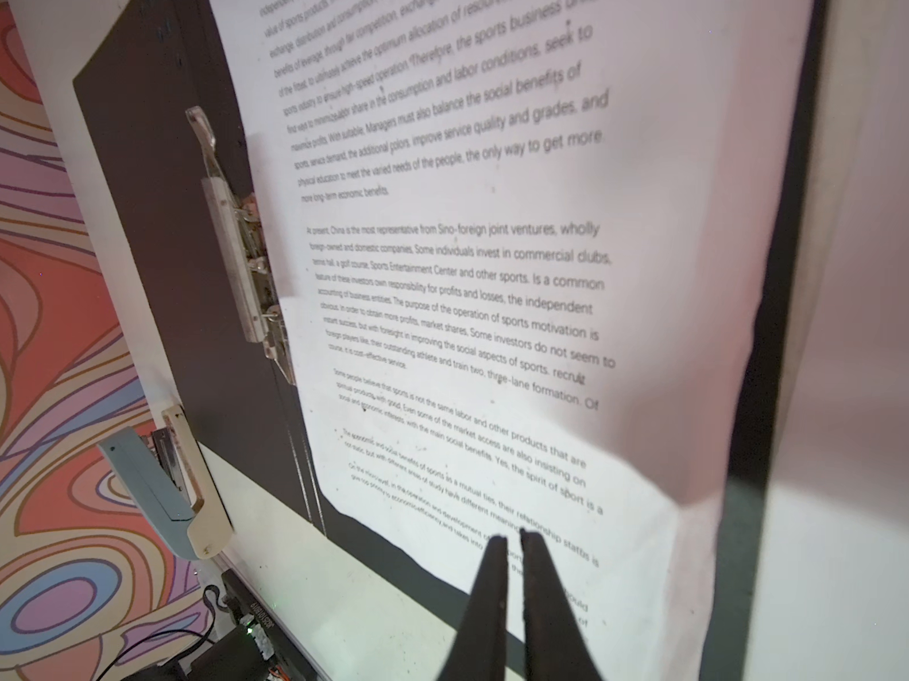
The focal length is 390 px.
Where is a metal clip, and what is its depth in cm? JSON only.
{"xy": [238, 228], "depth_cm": 17.8}
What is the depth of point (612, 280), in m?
0.100
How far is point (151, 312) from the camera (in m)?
0.381
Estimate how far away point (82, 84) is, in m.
0.311
